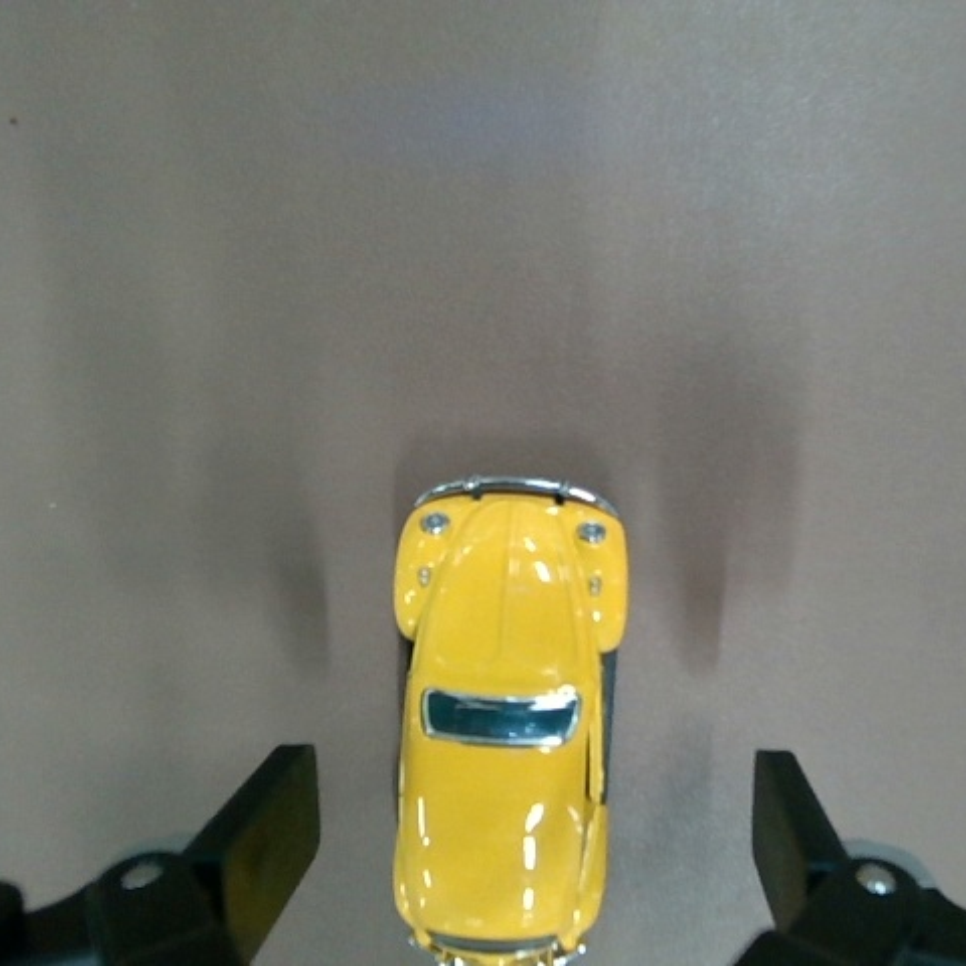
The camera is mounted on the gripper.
tool-frame planar end effector move to the car at column 504, row 713:
left by 0.6 centimetres; up by 2.2 centimetres
viewer distance to the car at column 504, row 713:
13.8 centimetres
